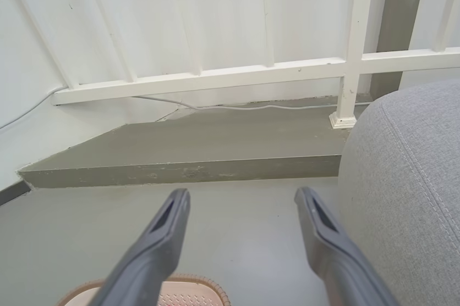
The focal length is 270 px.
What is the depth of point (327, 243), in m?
0.081
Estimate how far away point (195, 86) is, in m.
0.714
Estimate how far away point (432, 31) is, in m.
0.723
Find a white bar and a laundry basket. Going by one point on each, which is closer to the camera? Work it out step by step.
White bar: pixel (319, 68), depth ≈ 65.5 cm
Laundry basket: pixel (190, 292), depth ≈ 42.5 cm
Compare the depths: 42.5 < 65.5
Answer: laundry basket
